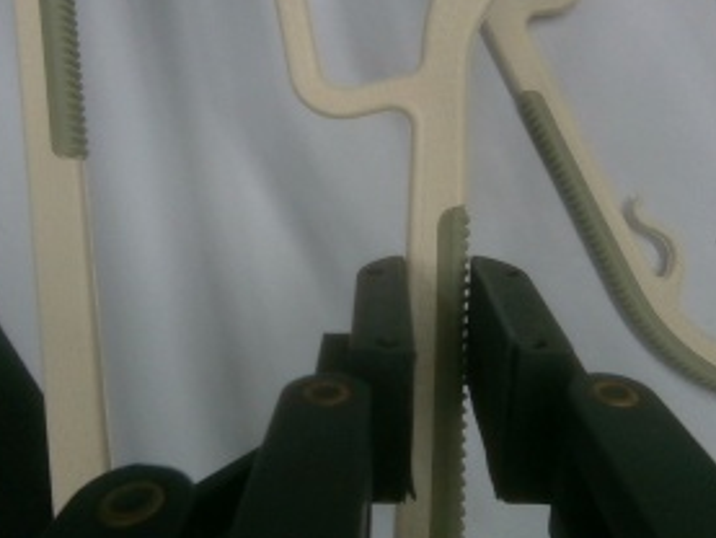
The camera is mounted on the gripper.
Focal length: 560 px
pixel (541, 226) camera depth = 16 cm
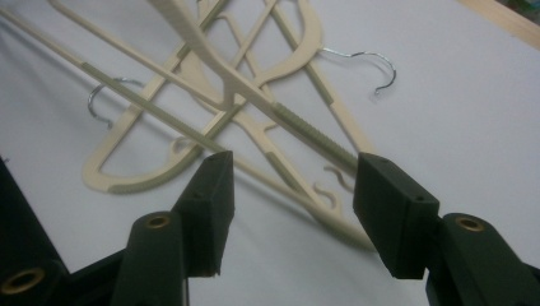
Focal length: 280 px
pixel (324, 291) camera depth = 19 cm
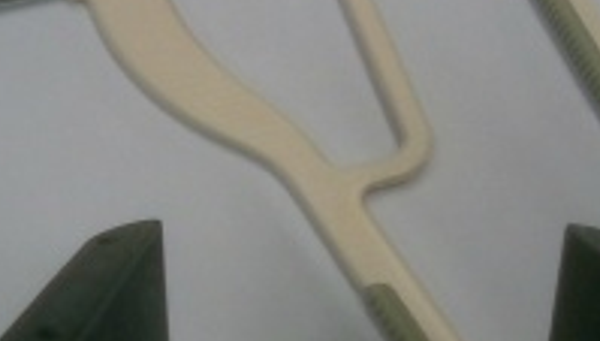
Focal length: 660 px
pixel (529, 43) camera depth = 18 cm
